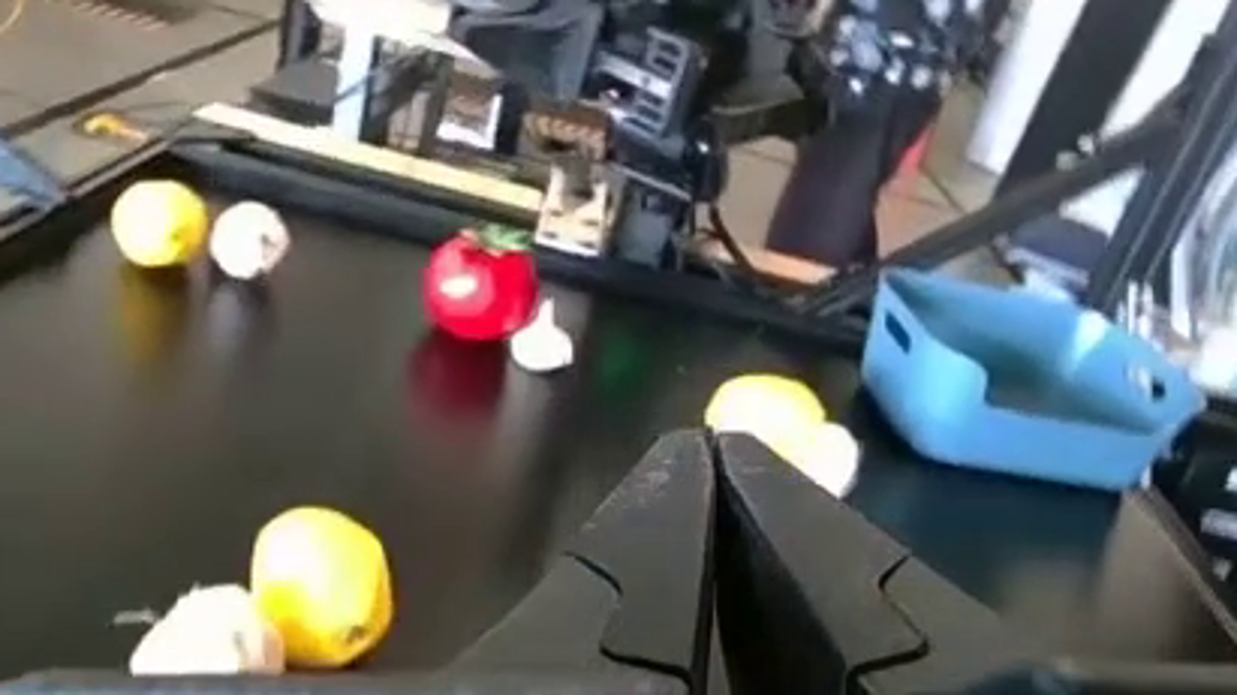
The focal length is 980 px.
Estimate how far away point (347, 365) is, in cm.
54.0
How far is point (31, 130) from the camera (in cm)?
288.3
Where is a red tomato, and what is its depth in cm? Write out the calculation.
Location: (480, 275)
Edge pixels: (427, 296), (536, 275)
Size in the image = sqrt((536 - 427)^2 + (296 - 275)^2) = 111 px
Physical size ≈ 6.6 cm
Distance from the camera = focal length * physical size / size in the image = 980 * 6.6 / 111 = 58.3 cm
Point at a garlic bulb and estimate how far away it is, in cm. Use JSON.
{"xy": [212, 639], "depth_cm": 30.8}
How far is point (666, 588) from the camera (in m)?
0.069
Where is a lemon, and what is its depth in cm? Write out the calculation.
Location: (317, 570)
Edge pixels: (251, 588), (389, 588)
Size in the image = 389 - 251 = 138 px
Physical size ≈ 4.7 cm
Distance from the camera = focal length * physical size / size in the image = 980 * 4.7 / 138 = 33.4 cm
